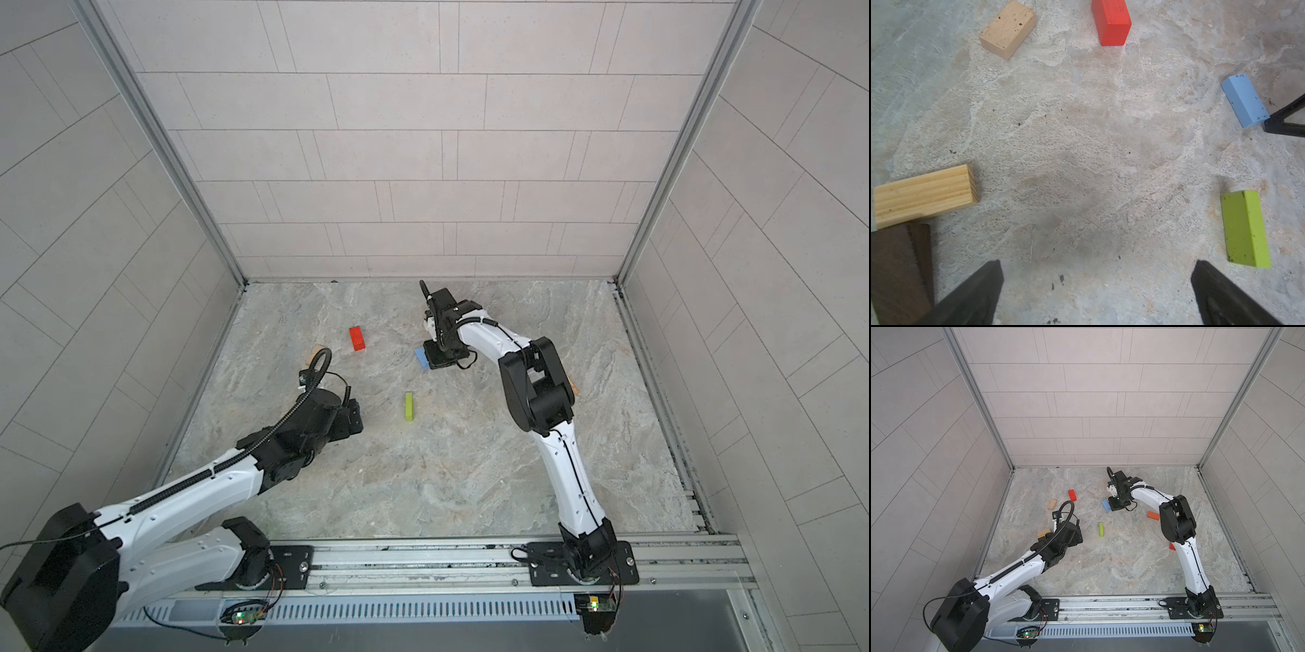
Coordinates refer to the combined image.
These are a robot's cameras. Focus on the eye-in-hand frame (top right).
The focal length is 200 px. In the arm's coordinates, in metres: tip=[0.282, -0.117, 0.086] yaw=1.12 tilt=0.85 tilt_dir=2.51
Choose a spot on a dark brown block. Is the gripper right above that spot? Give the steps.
Dark brown block: at (890, 275)
Going straight down, the gripper lands at: (1075, 257)
Offset right in the picture ≈ -0.120 m
Offset up in the picture ≈ -0.006 m
Picture right, in the arm's axes = (cos(yaw), sin(yaw)) = (cos(1.12), sin(1.12)) = (0.436, 0.900)
Picture up, in the arm's axes = (-sin(yaw), cos(yaw)) = (-0.900, 0.436)
Move = offset right * picture right + offset up * picture up = -0.120 * (0.436, 0.900) + (-0.006) * (-0.900, 0.436) = (-0.047, -0.111) m
Goal = tip + move = (0.282, -0.117) + (-0.047, -0.111) = (0.235, -0.228) m
Distance to move = sqrt((-0.047)^2 + (-0.111)^2) = 0.121 m
Lined up (within 0.02 m)? 0.121 >= 0.02, so no
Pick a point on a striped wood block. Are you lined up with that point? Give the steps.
Striped wood block: at (922, 194)
Going straight down, the gripper lands at: (1075, 257)
Offset right in the picture ≈ -0.115 m
Offset up in the picture ≈ 0.042 m
Picture right, in the arm's axes = (cos(yaw), sin(yaw)) = (cos(1.12), sin(1.12)) = (0.436, 0.900)
Picture up, in the arm's axes = (-sin(yaw), cos(yaw)) = (-0.900, 0.436)
Move = offset right * picture right + offset up * picture up = -0.115 * (0.436, 0.900) + 0.042 * (-0.900, 0.436) = (-0.088, -0.085) m
Goal = tip + move = (0.282, -0.117) + (-0.088, -0.085) = (0.194, -0.202) m
Distance to move = sqrt((-0.088)^2 + (-0.085)^2) = 0.122 m
Lined up (within 0.02 m)? 0.122 >= 0.02, so no
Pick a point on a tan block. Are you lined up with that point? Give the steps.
Tan block: at (1007, 27)
Going straight down, the gripper lands at: (1075, 257)
Offset right in the picture ≈ -0.079 m
Offset up in the picture ≈ 0.202 m
Picture right, in the arm's axes = (cos(yaw), sin(yaw)) = (cos(1.12), sin(1.12)) = (0.436, 0.900)
Picture up, in the arm's axes = (-sin(yaw), cos(yaw)) = (-0.900, 0.436)
Move = offset right * picture right + offset up * picture up = -0.079 * (0.436, 0.900) + 0.202 * (-0.900, 0.436) = (-0.216, 0.017) m
Goal = tip + move = (0.282, -0.117) + (-0.216, 0.017) = (0.066, -0.100) m
Distance to move = sqrt((-0.216)^2 + 0.017^2) = 0.217 m
Lined up (within 0.02 m)? 0.217 >= 0.02, so no
